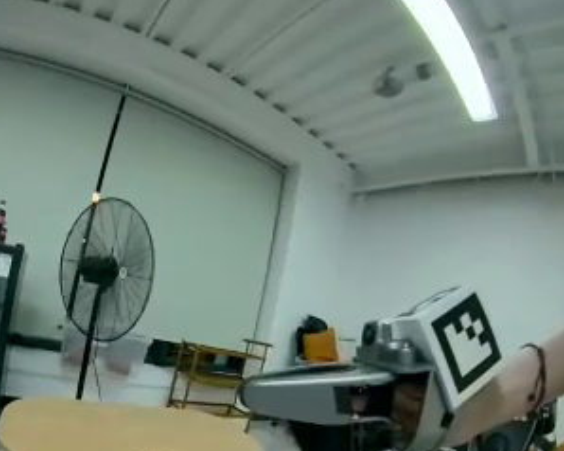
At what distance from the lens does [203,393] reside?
78.53 inches

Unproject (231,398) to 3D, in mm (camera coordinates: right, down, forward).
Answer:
(-339, 1481, 2198)

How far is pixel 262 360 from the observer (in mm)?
2255

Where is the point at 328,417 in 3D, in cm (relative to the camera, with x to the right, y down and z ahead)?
(3.8, 11.3, 16.1)

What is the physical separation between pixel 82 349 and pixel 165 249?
41.28 inches

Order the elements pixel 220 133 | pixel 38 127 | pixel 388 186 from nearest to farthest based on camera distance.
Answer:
1. pixel 38 127
2. pixel 220 133
3. pixel 388 186

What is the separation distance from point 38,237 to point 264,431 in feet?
8.25

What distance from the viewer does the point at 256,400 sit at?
0.16 metres

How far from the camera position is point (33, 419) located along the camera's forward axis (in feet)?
1.67

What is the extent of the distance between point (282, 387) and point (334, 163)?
138.47 inches

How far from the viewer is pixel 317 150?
3367 mm

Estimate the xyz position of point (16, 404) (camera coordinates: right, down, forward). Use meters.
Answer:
(-0.862, 0.573, 0.540)

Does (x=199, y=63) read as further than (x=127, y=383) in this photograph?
Yes

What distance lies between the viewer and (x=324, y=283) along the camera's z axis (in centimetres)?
325.8

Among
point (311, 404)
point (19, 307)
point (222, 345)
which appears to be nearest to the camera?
point (311, 404)

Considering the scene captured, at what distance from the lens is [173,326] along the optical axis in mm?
2101

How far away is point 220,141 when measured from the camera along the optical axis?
2.79 meters

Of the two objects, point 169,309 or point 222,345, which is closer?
point 169,309

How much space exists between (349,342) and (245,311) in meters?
1.26

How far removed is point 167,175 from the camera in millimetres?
2310

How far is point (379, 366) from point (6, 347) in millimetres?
1452

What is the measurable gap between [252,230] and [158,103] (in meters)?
1.42

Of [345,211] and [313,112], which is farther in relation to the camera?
[345,211]
